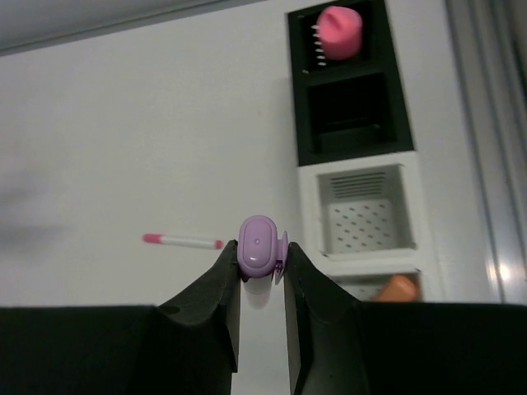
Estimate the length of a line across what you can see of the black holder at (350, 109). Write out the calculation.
Real span ≈ 10.2 cm
Opposite edges: (293, 87), (398, 72)
Span in pixels = sqrt((398 - 293)^2 + (87 - 72)^2) = 106 px
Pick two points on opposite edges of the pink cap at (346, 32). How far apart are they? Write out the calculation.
Real span ≈ 4.2 cm
Opposite edges: (319, 32), (361, 32)
Span in pixels = 361 - 319 = 42 px
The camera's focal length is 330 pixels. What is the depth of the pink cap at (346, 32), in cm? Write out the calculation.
Distance = focal length * real span / span in pixels = 330 * 4.2 / 42 = 33.0 cm
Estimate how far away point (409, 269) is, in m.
0.257
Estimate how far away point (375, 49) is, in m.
0.327
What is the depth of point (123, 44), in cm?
60.1
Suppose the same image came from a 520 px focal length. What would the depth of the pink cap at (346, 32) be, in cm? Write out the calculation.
Distance = focal length * real span / span in pixels = 520 * 4.2 / 42 = 52.0 cm
